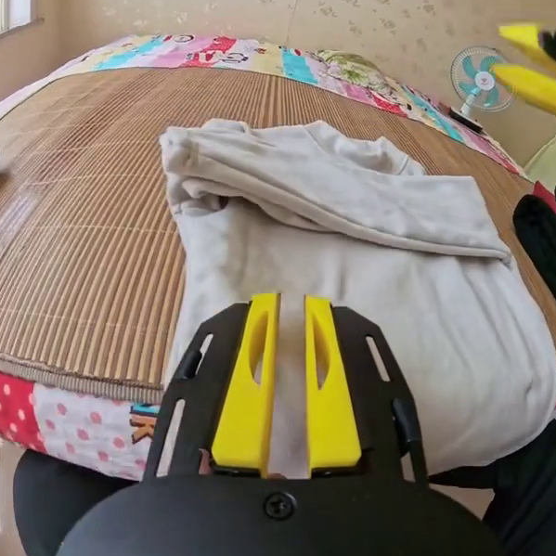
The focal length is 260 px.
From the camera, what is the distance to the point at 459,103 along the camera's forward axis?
121.8 centimetres

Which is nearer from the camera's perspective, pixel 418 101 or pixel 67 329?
pixel 67 329

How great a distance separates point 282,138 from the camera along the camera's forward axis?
0.365 m

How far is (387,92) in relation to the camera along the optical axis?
93.3 centimetres

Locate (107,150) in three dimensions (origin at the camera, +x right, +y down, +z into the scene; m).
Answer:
(-0.252, -0.191, 0.317)

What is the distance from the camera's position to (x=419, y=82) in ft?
3.878

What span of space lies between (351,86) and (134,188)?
966mm

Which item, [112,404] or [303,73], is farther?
[303,73]

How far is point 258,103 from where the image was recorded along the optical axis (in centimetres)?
49.6

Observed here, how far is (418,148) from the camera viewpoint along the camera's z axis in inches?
21.90

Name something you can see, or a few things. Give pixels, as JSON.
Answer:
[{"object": "white long sleeve", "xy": [363, 276]}]

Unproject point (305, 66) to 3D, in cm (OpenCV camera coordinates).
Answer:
(10.4, -89.4, 90.0)

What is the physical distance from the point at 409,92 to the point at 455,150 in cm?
77.9

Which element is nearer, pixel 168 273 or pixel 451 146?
pixel 168 273

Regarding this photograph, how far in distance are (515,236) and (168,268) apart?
26.39 inches

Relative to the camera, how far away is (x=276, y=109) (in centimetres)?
48.9

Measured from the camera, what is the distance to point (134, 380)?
0.519 ft

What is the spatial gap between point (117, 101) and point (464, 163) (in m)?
0.900
